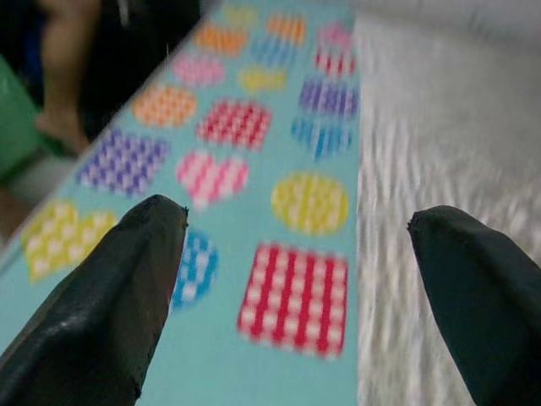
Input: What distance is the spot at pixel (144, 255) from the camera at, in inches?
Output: Seen from the camera, the spot at pixel (144, 255) lies at a depth of 2.8 in.
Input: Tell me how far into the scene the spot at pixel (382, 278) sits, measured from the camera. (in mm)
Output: The spot at pixel (382, 278) sits 494 mm from the camera.
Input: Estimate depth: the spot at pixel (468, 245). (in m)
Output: The camera is separated from the spot at pixel (468, 245) by 0.075 m.
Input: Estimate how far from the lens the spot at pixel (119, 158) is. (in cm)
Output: From the lens, the spot at pixel (119, 158) is about 59.0 cm away.
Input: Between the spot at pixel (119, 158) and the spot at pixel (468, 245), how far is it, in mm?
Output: A straight line from the spot at pixel (468, 245) to the spot at pixel (119, 158) would be 602 mm long.
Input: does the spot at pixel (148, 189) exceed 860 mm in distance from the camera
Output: No.
